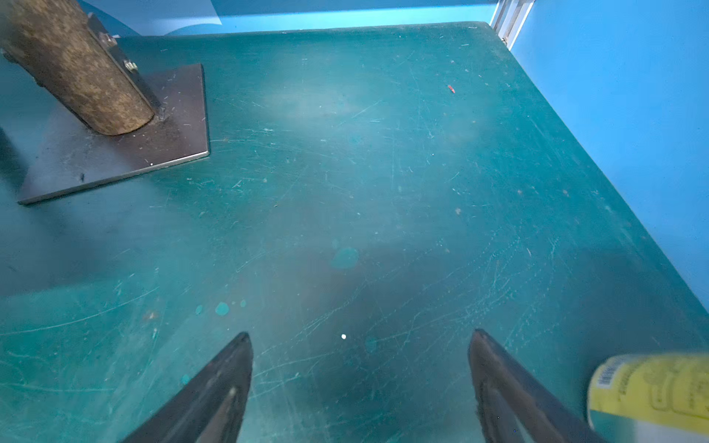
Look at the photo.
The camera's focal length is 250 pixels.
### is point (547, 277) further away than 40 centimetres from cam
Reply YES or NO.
NO

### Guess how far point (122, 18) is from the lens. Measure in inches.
Depth: 13.6 inches.

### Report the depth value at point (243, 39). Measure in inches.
Maybe 13.7 inches.

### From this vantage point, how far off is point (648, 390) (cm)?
About 11.7 centimetres from the camera.

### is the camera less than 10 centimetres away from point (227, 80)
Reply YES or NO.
NO

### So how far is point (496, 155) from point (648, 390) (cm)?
roughly 18.2 centimetres

